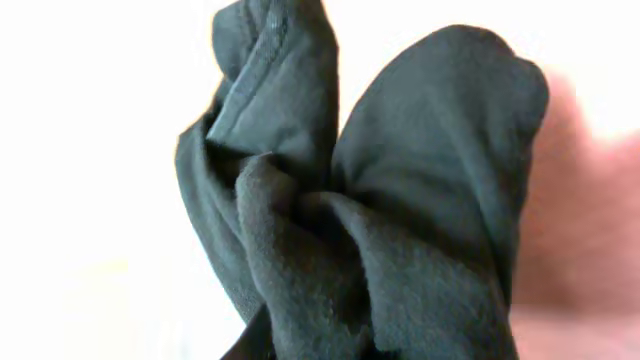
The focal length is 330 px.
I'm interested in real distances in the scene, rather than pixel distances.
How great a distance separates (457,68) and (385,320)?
84 mm

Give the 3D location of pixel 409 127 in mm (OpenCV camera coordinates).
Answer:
(31, -17, 110)

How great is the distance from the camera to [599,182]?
0.149 m

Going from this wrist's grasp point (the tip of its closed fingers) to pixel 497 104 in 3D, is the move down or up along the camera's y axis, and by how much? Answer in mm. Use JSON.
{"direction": "up", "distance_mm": 59}

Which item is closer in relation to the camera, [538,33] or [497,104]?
[497,104]

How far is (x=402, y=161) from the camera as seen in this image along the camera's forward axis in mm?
109

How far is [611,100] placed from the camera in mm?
143

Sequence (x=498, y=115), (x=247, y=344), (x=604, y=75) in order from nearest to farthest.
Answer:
1. (x=247, y=344)
2. (x=498, y=115)
3. (x=604, y=75)

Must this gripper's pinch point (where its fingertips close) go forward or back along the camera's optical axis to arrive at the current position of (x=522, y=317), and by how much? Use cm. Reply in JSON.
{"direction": "forward", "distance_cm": 8.7}

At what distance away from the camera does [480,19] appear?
184mm

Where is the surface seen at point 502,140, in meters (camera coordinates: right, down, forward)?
(0.059, -0.012, 0.103)

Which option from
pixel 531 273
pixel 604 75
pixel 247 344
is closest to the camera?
pixel 247 344

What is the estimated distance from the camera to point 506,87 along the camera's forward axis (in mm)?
104

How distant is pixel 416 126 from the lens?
4.28 inches

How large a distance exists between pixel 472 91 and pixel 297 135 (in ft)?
0.215

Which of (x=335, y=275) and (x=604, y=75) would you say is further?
(x=604, y=75)

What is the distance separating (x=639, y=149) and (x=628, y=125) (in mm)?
11

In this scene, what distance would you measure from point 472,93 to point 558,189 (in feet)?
0.317

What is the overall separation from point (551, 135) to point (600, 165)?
24mm

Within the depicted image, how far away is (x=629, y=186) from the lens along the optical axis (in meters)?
0.142

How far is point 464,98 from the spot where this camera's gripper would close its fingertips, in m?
0.078

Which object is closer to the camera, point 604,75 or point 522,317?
point 604,75

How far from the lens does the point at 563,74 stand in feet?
0.511

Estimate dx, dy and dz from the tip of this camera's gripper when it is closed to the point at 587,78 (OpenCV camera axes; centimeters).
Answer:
(12.5, -8.1, 5.4)

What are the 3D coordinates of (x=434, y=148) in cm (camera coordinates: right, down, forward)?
(3.8, -1.0, 10.5)

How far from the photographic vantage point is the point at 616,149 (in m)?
0.144
